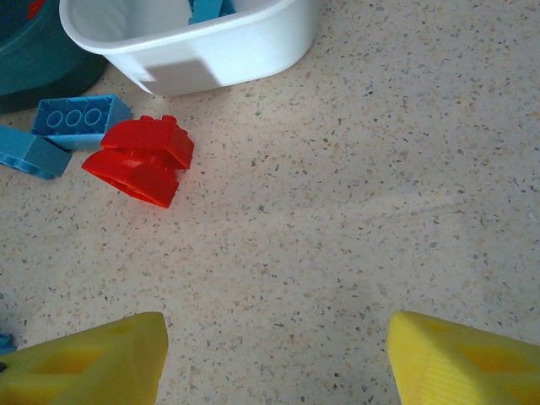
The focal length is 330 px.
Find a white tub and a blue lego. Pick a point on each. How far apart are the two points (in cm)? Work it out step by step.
White tub: pixel (171, 56), depth ~ 19.1 cm
Blue lego: pixel (76, 122), depth ~ 23.6 cm
Difference across the image ~ 8.7 cm
Depth difference = 23.6 - 19.1 = 4.5 cm
Straight-line distance = sqrt(difference across the image**2 + depth difference**2) = sqrt(8.7**2 + 4.5**2) = 9.8 cm
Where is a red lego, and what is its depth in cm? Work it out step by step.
Location: (141, 155)
Opposite edges: (122, 191), (160, 119)
Size in pixels = sqrt((160 - 122)**2 + (191 - 119)**2) = 81 px
Real size ~ 5.3 cm
Distance = focal length * real size / size in pixels = 330 * 5.3 / 81 = 21.6 cm
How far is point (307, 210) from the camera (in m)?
0.197
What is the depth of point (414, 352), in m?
0.078
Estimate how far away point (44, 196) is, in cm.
24.3
